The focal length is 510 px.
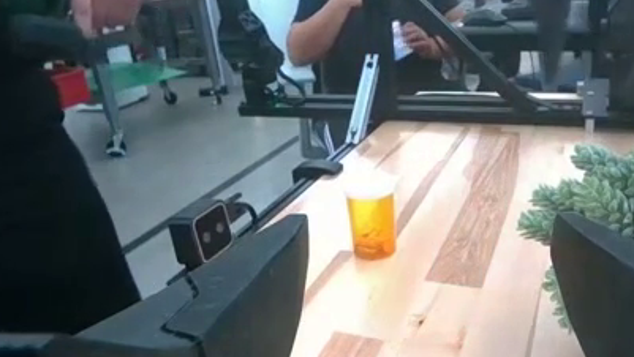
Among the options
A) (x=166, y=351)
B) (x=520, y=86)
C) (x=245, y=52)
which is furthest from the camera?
(x=245, y=52)

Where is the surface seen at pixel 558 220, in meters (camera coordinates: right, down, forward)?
(0.049, 0.009, 0.100)

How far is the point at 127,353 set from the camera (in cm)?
4.9

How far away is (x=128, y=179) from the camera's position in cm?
315.5

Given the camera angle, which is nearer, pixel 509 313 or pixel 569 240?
pixel 569 240

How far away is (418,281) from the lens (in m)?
0.417

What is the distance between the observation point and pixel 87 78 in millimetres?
3592

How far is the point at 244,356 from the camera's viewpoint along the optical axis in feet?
0.246

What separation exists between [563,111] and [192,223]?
21.14 inches

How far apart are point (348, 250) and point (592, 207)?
26.3 centimetres

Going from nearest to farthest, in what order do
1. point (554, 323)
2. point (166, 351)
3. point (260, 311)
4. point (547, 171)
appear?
point (166, 351) → point (260, 311) → point (554, 323) → point (547, 171)

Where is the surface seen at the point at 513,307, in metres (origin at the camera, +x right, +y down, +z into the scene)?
(0.145, 0.095, 0.370)

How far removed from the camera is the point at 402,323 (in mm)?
376

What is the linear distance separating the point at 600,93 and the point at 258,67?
0.564 metres

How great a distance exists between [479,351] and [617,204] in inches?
5.82

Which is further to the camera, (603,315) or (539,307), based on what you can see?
(539,307)

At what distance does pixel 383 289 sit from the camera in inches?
16.31

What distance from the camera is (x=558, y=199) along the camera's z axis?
0.853ft

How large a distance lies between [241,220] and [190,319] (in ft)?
1.571

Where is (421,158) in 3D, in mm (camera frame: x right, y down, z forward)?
(136, -26, 652)

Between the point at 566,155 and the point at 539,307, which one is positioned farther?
the point at 566,155

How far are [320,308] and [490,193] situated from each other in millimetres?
238

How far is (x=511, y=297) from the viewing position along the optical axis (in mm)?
379
